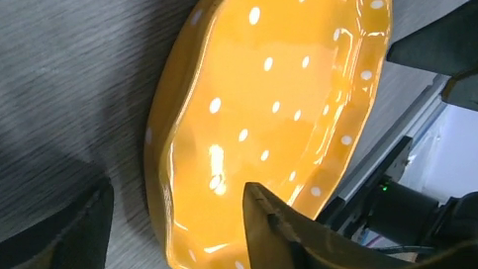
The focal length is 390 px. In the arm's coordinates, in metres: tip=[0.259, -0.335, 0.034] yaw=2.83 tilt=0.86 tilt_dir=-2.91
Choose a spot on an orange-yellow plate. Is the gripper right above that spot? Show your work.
Orange-yellow plate: pixel (268, 86)
Going straight down, the gripper lands at: (144, 165)
Gap right in the picture ≈ 0.070 m
Gap up in the picture ≈ 0.020 m
Picture right, in the arm's axes = (cos(yaw), sin(yaw)) = (cos(2.83), sin(2.83)) = (-0.952, 0.307)
Picture up, in the arm's axes = (-sin(yaw), cos(yaw)) = (-0.307, -0.952)
Move = gap right × picture right + gap up × picture up = 0.070 × (-0.952, 0.307) + 0.020 × (-0.307, -0.952) = (-0.073, 0.002) m
Goal = tip + move = (0.259, -0.335) + (-0.073, 0.002) = (0.186, -0.333) m
Distance to move = √((-0.073)² + 0.002²) = 0.073 m
Lined up (within 0.02 m)? 0.073 ≥ 0.02, so no
